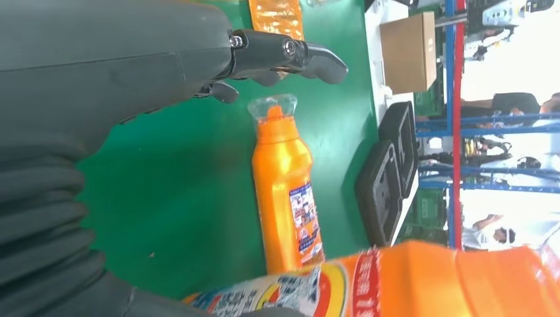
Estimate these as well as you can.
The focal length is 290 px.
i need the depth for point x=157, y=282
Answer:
About 30.6cm.
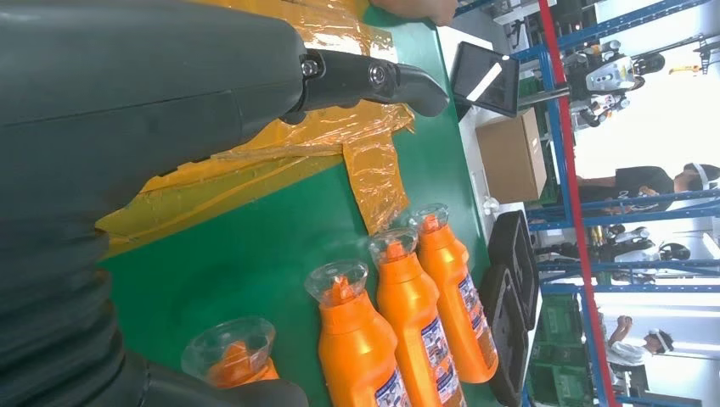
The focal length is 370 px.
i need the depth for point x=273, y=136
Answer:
About 37.6cm.
